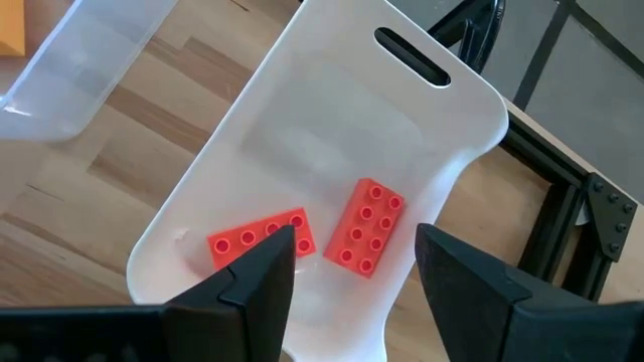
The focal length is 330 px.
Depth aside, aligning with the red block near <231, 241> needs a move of 7.1 centimeters left and 5.2 centimeters down.
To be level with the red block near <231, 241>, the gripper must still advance 8.3 centimeters.
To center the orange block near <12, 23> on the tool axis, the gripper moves 19.2 centimeters left and 7.6 centimeters up.
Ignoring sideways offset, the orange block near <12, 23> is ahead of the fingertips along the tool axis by 11.0 centimeters.
